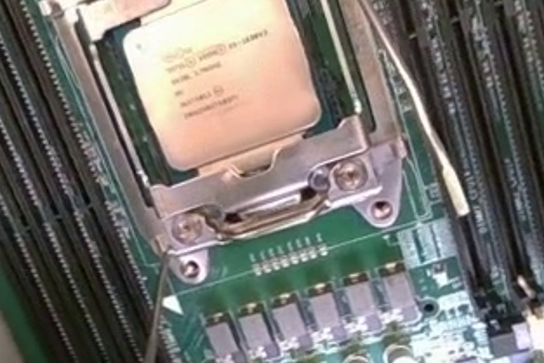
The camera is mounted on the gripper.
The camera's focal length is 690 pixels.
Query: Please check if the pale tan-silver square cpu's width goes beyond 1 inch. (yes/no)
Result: Yes.
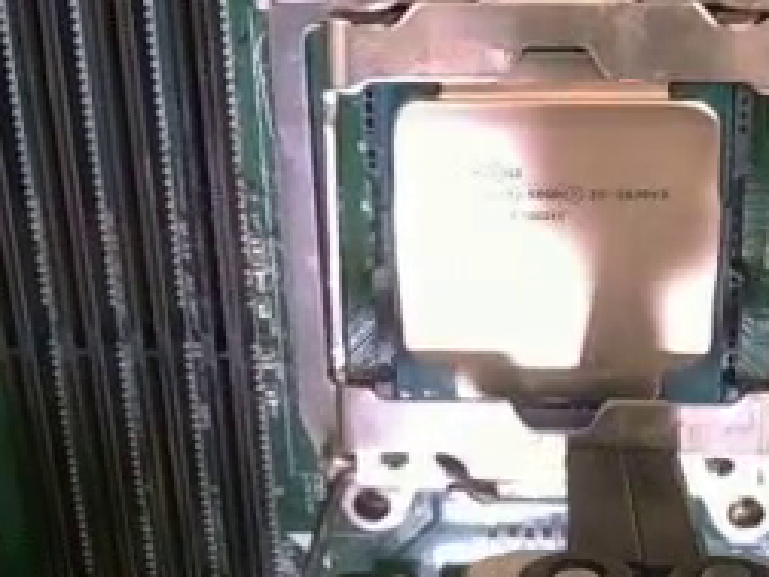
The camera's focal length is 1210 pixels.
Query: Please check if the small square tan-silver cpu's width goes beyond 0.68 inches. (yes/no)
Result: Yes.
